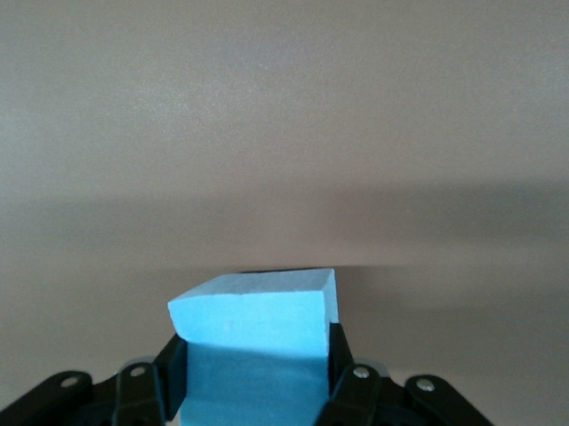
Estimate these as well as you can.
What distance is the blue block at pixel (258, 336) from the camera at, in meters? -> 0.131 m
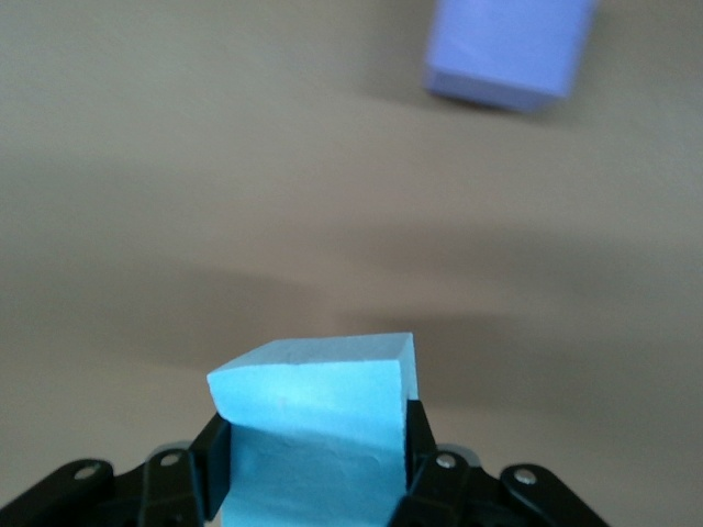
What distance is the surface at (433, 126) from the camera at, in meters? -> 0.247 m
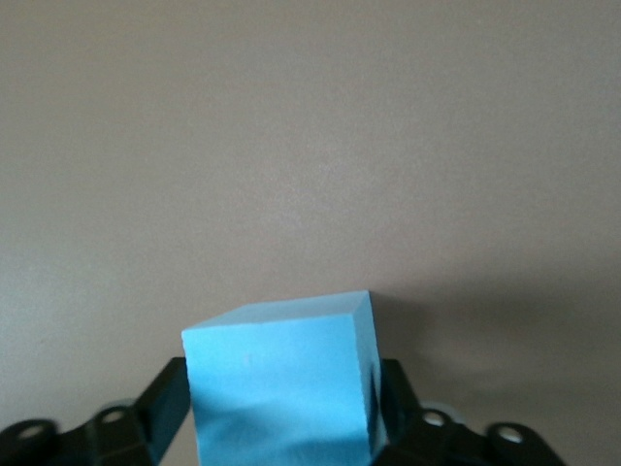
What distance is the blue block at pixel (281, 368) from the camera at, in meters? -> 0.121 m
